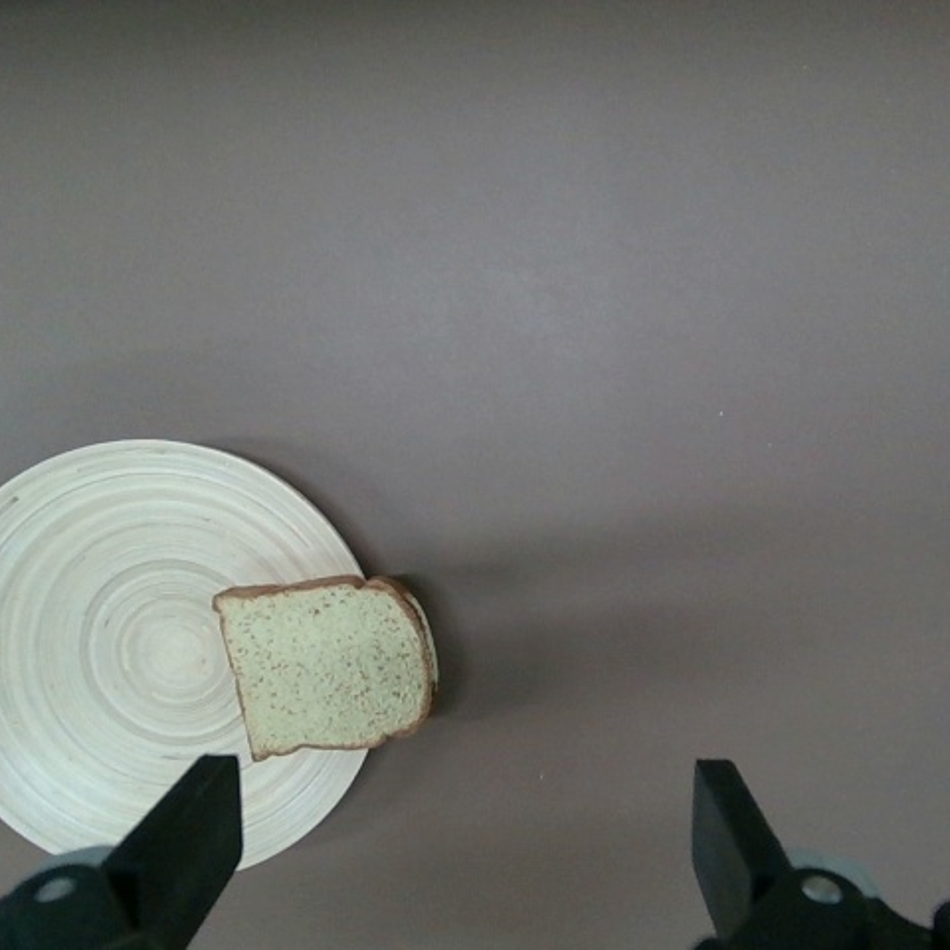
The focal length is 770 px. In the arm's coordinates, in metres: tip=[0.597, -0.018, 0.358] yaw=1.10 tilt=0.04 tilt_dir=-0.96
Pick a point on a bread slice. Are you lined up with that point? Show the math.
Bread slice: at (335, 667)
Going straight down, the gripper lands at: (514, 509)
Offset right in the image ≈ -0.113 m
Offset up in the image ≈ -0.091 m
Image right, in the arm's axes = (cos(yaw), sin(yaw)) = (cos(1.10), sin(1.10)) = (0.454, 0.891)
Image up, in the arm's axes = (-sin(yaw), cos(yaw)) = (-0.891, 0.454)
Move = offset right * image right + offset up * image up = -0.113 * (0.454, 0.891) + (-0.091) * (-0.891, 0.454) = (0.030, -0.142) m
New position = tip + move = (0.597, -0.018) + (0.030, -0.142) = (0.627, -0.160) m
Length of the move = sqrt(0.030^2 + (-0.142)^2) = 0.145 m
Lined up (within 0.02 m)? 0.145 >= 0.02, so no
